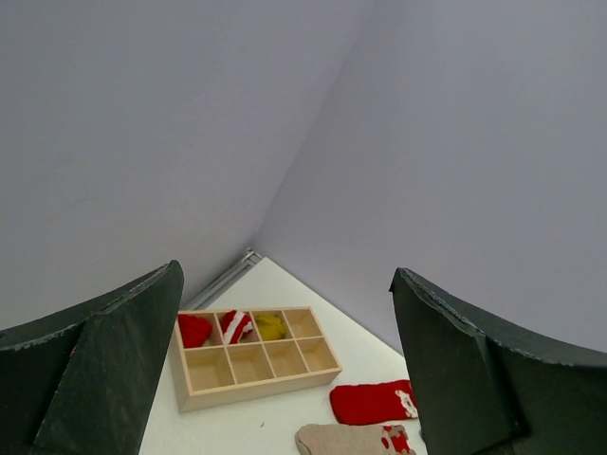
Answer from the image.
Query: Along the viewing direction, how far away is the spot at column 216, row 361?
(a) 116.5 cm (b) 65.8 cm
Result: b
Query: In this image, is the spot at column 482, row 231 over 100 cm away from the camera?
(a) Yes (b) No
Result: b
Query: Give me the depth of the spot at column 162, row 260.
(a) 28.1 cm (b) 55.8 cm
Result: b
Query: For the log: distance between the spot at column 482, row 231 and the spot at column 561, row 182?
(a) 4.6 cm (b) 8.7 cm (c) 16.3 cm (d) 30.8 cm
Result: c
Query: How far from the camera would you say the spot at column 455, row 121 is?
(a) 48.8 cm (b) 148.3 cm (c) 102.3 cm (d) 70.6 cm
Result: d
